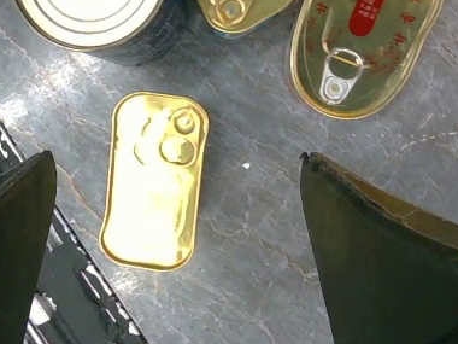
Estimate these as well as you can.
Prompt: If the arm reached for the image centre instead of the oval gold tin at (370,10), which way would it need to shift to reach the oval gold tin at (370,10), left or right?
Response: Right.

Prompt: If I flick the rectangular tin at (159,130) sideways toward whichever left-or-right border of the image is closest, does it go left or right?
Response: Left.

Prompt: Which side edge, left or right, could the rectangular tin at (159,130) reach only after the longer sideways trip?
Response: Right.

